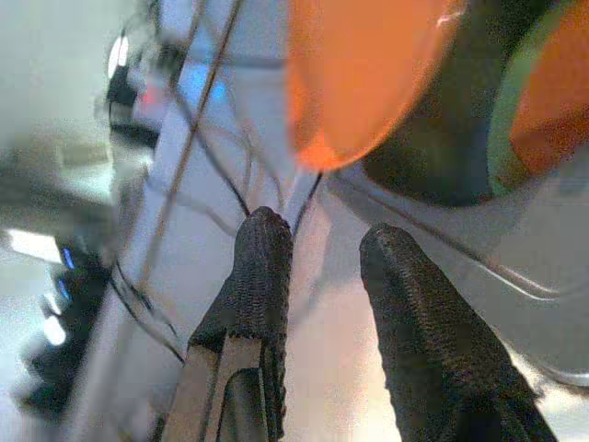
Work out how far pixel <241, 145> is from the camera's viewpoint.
The camera is separated from pixel <241, 145> by 53.5 cm.
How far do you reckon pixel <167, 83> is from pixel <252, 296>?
The estimated distance from pixel <252, 296> to pixel <167, 83> is 52.7 cm.
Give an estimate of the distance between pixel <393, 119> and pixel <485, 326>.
The vector from pixel <393, 119> to pixel <485, 326> has a length of 18.9 cm.
